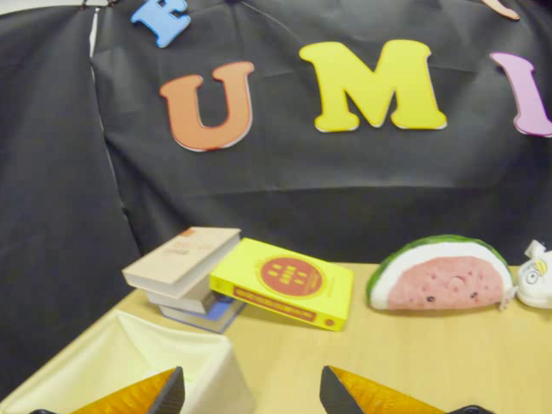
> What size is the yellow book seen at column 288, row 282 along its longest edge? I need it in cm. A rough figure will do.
26 centimetres end to end.
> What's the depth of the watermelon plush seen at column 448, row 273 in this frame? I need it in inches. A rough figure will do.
Somewhere near 16 inches.
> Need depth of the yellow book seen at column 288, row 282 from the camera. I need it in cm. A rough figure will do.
The depth is 51 centimetres.
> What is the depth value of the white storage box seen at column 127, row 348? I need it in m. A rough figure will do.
0.35 metres from the camera.
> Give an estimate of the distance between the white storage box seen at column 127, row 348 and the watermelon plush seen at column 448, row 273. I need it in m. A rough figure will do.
I'd say 0.55 metres.
